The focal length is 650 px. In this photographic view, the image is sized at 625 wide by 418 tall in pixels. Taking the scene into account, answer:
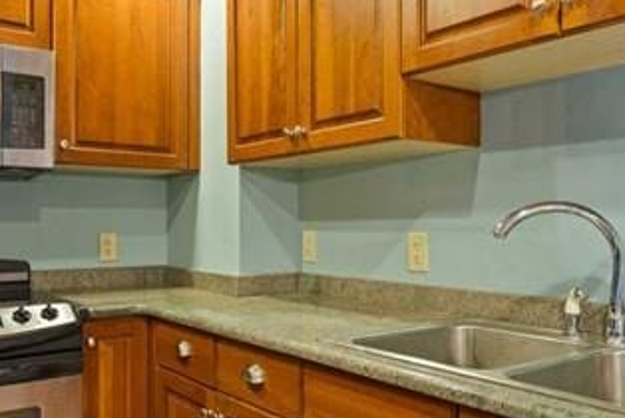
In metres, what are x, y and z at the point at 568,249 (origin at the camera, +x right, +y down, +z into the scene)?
(0.65, 0.10, 1.73)

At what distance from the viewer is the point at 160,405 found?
7.03ft

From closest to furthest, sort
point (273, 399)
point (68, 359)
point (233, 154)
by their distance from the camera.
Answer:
1. point (273, 399)
2. point (68, 359)
3. point (233, 154)

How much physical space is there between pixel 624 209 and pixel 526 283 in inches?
12.8

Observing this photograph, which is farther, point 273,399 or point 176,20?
point 176,20

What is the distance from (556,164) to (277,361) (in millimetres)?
886

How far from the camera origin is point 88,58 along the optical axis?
2.40 metres

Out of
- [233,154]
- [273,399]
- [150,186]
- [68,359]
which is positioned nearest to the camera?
[273,399]

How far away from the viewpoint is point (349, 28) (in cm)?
188

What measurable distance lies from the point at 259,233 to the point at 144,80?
766 millimetres

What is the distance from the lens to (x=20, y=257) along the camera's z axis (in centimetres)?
252

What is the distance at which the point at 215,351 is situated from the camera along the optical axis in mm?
1871

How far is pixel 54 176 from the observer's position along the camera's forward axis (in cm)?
263

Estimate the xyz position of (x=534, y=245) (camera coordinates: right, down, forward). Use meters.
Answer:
(0.59, 0.10, 1.80)

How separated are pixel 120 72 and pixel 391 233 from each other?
47.6 inches

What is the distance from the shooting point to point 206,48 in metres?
2.64

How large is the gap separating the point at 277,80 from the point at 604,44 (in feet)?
3.39

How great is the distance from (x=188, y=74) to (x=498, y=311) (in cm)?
155

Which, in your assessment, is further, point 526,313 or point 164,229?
point 164,229

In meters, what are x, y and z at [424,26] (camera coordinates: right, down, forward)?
(0.28, -0.46, 1.65)

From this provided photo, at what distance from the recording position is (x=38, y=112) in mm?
2232

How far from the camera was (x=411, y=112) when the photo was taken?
5.77 feet

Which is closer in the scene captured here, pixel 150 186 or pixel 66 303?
pixel 66 303
